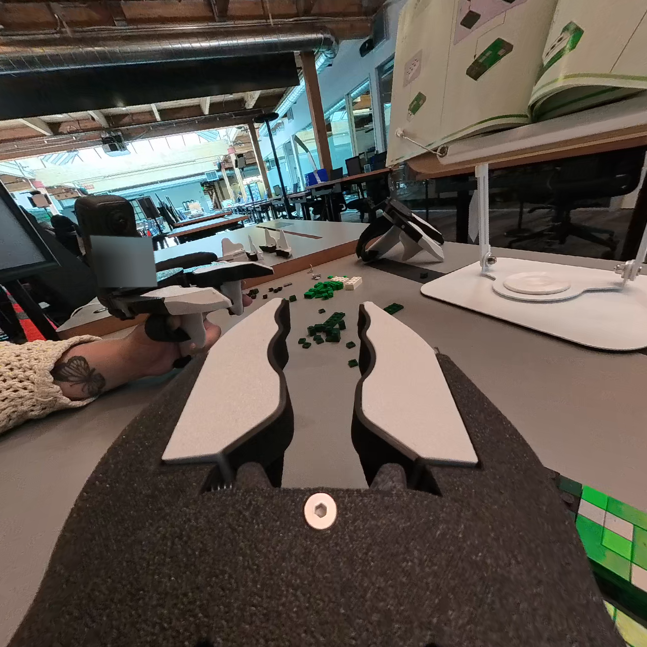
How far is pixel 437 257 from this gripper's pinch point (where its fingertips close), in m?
0.40

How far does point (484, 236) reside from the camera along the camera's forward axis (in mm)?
364

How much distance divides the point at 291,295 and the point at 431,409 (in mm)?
428

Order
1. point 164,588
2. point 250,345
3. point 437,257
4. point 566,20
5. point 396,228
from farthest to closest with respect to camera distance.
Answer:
point 396,228, point 437,257, point 566,20, point 250,345, point 164,588

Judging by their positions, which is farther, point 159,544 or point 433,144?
point 433,144

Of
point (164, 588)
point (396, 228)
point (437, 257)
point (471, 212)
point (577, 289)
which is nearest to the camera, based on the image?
point (164, 588)

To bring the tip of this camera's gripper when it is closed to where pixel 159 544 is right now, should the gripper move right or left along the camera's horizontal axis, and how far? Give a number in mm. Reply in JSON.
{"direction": "left", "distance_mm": 27}

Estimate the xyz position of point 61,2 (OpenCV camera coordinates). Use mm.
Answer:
(-2972, -3644, 3079)

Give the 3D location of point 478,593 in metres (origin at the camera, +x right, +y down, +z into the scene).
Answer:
(0.023, 0.040, 0.041)

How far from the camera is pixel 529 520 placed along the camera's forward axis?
0.170ft

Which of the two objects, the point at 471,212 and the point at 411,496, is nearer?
the point at 411,496

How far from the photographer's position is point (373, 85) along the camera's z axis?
5.00m

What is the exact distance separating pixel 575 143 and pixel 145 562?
0.37 m

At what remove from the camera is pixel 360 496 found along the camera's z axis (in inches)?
2.03

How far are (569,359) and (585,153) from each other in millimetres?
1486

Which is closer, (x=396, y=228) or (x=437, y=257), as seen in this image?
(x=437, y=257)

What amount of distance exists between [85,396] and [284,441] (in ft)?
1.13

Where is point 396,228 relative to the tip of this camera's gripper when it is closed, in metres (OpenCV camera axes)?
(0.138, -0.170, 0.373)

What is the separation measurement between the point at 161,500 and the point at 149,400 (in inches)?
11.21

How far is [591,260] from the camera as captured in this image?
36.3 centimetres

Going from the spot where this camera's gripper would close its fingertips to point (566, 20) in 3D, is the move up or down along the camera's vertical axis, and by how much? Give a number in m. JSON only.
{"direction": "up", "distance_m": 0.202}

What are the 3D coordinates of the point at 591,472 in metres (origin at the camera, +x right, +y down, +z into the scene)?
(0.142, 0.080, 0.144)

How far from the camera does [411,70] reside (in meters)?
0.33

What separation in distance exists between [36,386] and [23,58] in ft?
16.82

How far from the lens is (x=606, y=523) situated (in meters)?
0.11

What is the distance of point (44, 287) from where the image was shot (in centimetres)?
85.9

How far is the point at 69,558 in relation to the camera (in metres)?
0.05
